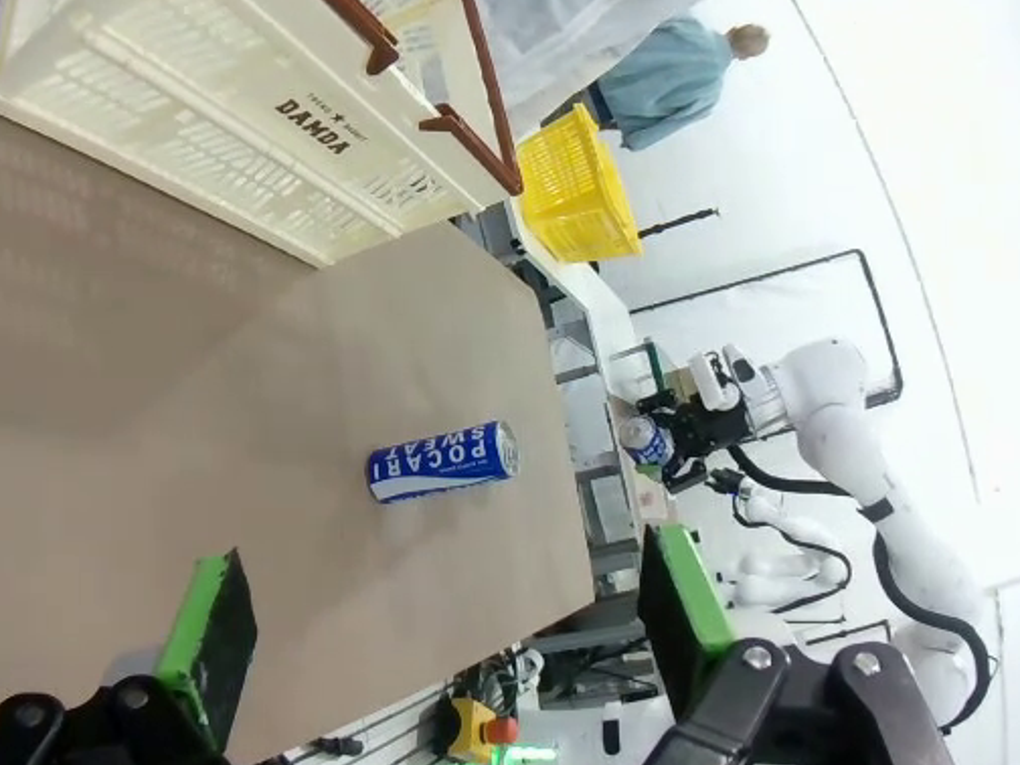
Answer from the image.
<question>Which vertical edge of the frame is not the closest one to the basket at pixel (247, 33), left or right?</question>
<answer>right</answer>
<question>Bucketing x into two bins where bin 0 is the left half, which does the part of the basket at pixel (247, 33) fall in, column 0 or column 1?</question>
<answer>column 0</answer>
